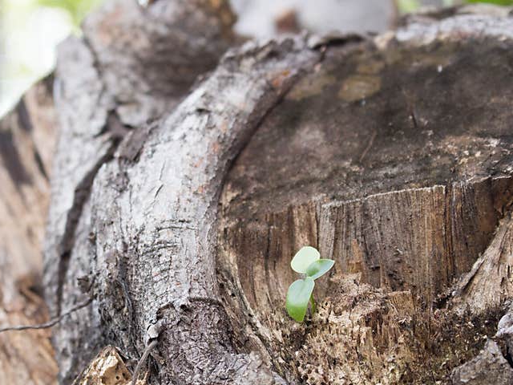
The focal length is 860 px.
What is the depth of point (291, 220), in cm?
37.6
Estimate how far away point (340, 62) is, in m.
0.458
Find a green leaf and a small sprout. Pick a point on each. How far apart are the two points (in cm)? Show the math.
Green leaf: pixel (299, 298), depth ≈ 34.8 cm
Small sprout: pixel (305, 282), depth ≈ 35.0 cm
Offset across the image ≈ 0.7 cm
Depth offset = 35.0 − 34.8 = 0.2 cm
Straight-line distance = √(offset across the image² + depth offset²) = √(0.7² + 0.2²) = 0.7 cm
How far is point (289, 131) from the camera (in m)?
0.422
